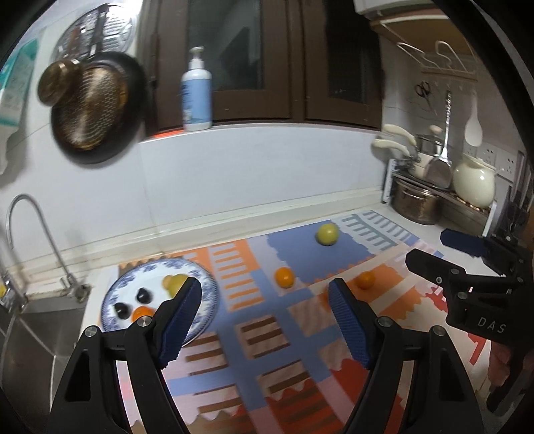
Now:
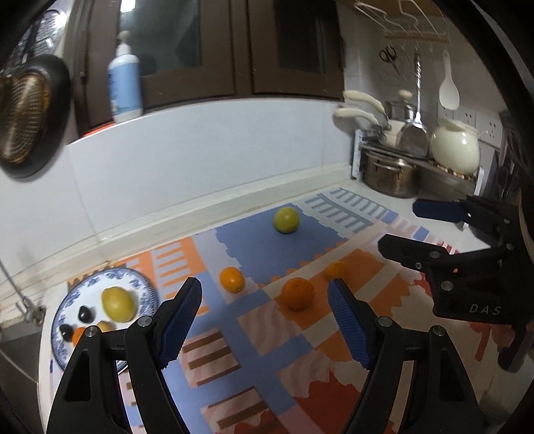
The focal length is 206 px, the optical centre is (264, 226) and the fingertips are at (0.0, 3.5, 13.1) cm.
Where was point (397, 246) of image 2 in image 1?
[424, 261]
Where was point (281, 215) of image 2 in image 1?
[324, 230]
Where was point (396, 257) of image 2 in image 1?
[420, 270]
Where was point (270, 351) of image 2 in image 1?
[313, 334]
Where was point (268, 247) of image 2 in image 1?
[312, 255]
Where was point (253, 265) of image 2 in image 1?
[300, 268]
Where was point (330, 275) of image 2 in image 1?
[361, 282]
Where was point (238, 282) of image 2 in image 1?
[290, 279]
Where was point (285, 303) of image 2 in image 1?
[325, 299]
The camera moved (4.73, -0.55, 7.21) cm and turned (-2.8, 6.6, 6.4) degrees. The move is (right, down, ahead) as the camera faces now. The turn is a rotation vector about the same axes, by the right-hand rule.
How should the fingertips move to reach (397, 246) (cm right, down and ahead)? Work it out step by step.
Same point in image 1: (424, 261)
Lens distortion: too large to triangulate
Depth ≈ 11.2 cm
Right of the camera ≈ 8.6 cm
Down from the camera ≈ 1.3 cm
Offset = (right, down, depth) − fingertips = (8.6, 1.3, 11.2) − (0.0, 3.5, 13.1) = (8.6, -2.2, -1.9) cm
Would closing now pinch that exact spot? no
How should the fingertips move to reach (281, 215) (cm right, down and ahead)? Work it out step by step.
Same point in image 1: (324, 230)
Lens distortion: too large to triangulate
Depth ≈ 36.7 cm
Right of the camera = (x − centre x) × depth / focal length = (281 − 264) × 36.7 / 206 = 3.0 cm
Down from the camera = (y − centre y) × depth / focal length = (215 − 226) × 36.7 / 206 = -2.0 cm
Offset = (right, down, depth) − fingertips = (3.0, -2.0, 36.7) − (0.0, 3.5, 13.1) = (3.0, -5.5, 23.6) cm
Would closing now pinch that exact spot? no
